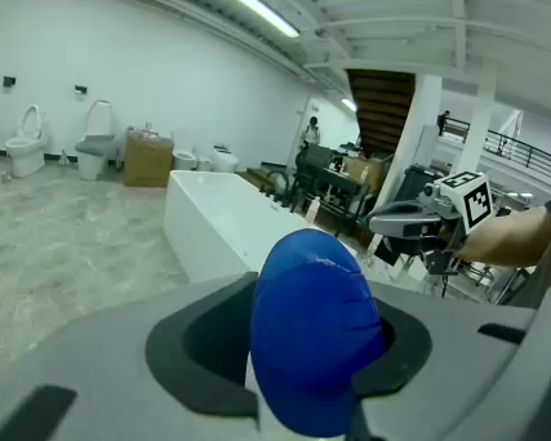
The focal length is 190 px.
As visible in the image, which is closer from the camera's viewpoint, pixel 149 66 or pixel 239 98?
pixel 149 66

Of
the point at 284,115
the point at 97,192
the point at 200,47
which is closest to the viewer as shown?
the point at 97,192

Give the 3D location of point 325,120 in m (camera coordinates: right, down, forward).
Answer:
(1.439, -2.774, 4.868)

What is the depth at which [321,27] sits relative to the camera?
161.5 cm

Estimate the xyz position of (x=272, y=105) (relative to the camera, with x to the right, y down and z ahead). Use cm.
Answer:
(-6.2, -248.3, 370.6)

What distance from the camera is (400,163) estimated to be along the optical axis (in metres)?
2.375

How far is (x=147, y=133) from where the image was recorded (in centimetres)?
208.8

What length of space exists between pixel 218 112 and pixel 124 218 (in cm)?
247.4

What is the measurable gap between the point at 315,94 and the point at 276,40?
1904 mm

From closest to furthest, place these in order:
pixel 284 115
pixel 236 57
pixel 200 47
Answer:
pixel 200 47, pixel 236 57, pixel 284 115

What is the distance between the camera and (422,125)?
2490 mm

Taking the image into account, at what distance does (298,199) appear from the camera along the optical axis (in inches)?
135.27

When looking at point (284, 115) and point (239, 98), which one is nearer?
point (239, 98)

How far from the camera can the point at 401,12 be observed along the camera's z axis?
1.086m

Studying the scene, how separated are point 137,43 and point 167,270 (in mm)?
3040

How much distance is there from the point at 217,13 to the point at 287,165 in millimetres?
3685

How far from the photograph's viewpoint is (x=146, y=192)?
7.220 feet

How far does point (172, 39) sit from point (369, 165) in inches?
138.67

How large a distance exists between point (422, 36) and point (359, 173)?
202.6cm

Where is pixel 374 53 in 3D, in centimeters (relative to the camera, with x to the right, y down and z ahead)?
(153.0, -243.2, 203.1)

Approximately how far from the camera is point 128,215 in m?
1.699

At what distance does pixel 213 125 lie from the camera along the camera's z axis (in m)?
3.163

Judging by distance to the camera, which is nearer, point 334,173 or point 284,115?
point 334,173
